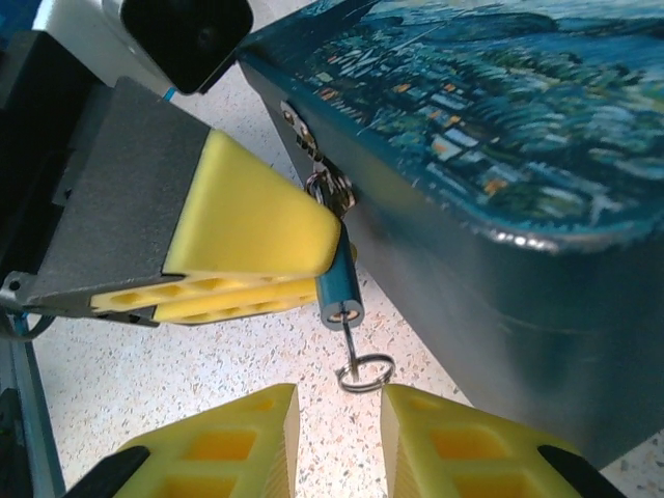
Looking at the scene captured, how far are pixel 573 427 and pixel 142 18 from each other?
16.2cm

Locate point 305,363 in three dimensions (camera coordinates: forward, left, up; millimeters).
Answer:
(218, 15, -59)

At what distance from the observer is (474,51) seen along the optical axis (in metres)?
0.09

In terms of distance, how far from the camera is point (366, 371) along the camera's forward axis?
0.629 ft

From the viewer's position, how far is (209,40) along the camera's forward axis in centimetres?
14.7

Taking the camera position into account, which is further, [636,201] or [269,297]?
[269,297]

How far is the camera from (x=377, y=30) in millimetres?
116

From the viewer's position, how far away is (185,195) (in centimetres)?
9.0

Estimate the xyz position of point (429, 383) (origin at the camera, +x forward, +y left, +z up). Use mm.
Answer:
(170, -40, -55)

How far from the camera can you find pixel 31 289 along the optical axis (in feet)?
0.32

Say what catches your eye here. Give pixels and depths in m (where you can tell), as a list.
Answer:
- small ring [363, 369]
- thin grey key [353, 348]
- small blue barrel [339, 285]: 0.097 m

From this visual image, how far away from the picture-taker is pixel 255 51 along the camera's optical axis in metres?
0.14

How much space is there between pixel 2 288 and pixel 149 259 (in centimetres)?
4.4

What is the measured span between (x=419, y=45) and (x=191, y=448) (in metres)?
0.10

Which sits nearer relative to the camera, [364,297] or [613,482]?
[613,482]

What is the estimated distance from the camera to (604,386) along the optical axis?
0.243ft

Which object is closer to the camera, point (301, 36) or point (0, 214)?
point (0, 214)

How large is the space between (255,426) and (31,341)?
23.29 inches
